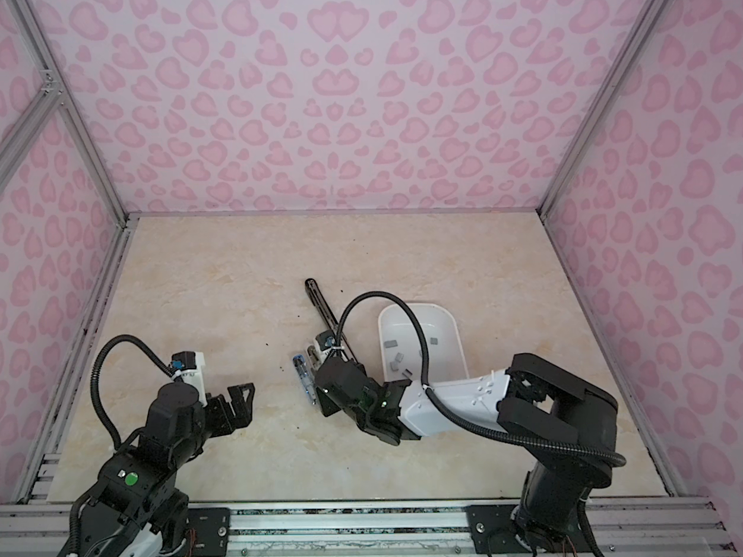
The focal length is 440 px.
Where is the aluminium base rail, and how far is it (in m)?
(641, 536), 0.744 m
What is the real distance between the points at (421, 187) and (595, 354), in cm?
56.6
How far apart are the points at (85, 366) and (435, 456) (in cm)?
75.4
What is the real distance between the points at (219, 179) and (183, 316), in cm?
37.8
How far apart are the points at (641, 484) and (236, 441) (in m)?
0.745
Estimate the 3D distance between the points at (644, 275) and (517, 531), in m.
0.575
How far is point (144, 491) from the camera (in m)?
0.552
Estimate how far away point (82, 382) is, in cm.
94.3
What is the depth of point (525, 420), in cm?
46.3
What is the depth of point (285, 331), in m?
1.002
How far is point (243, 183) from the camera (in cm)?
119.2
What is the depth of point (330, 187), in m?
1.212
